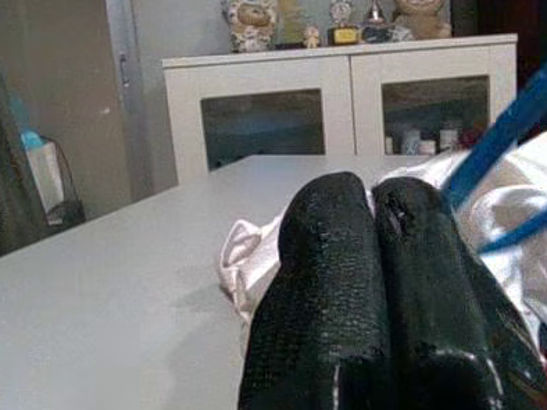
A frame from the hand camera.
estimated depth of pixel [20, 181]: 1293 millimetres
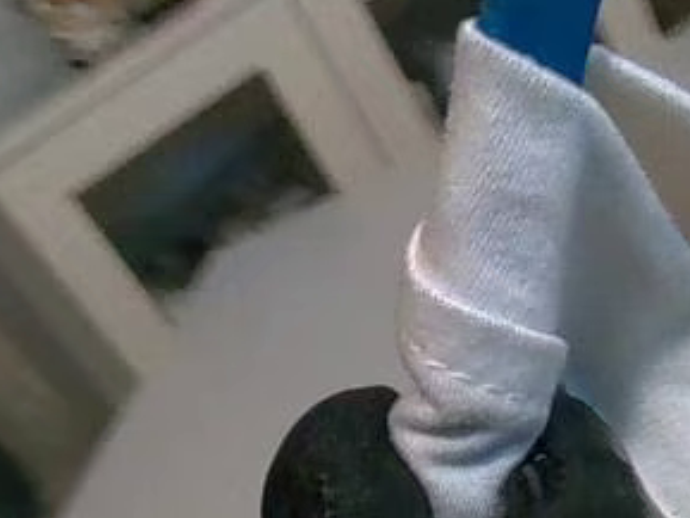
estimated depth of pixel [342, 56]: 1065 millimetres
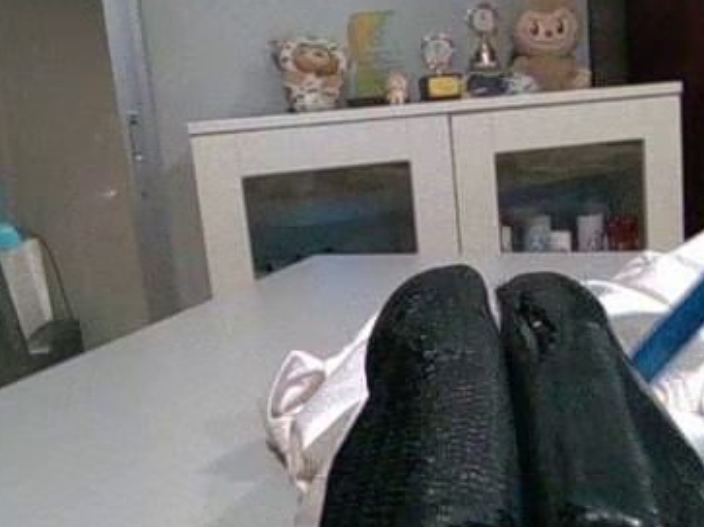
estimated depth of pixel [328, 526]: 63 millimetres
